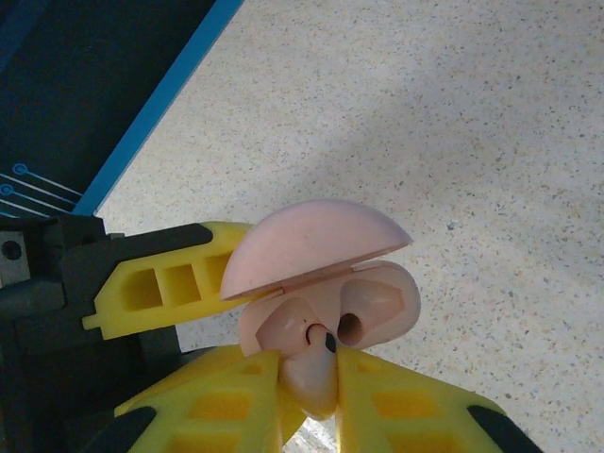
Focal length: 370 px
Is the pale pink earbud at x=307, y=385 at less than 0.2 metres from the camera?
Yes.
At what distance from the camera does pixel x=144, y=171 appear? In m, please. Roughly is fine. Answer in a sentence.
Pixel x=144, y=171 is at a depth of 0.55 metres.
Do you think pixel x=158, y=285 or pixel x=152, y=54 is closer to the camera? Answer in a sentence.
Comparing pixel x=158, y=285 with pixel x=152, y=54, the nearer to the camera is pixel x=158, y=285.
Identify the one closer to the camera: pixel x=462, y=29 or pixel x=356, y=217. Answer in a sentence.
Looking at pixel x=462, y=29 and pixel x=356, y=217, the camera sits closer to pixel x=356, y=217.
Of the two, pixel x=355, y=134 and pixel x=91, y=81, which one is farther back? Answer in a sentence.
Checking pixel x=355, y=134 against pixel x=91, y=81, the farther from the camera turns out to be pixel x=91, y=81.
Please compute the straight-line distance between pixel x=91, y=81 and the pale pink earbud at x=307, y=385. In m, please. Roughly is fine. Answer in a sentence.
A straight line from pixel x=91, y=81 to the pale pink earbud at x=307, y=385 would be 0.63 metres long.
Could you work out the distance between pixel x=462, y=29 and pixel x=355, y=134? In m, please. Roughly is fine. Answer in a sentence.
Pixel x=462, y=29 and pixel x=355, y=134 are 0.15 metres apart.
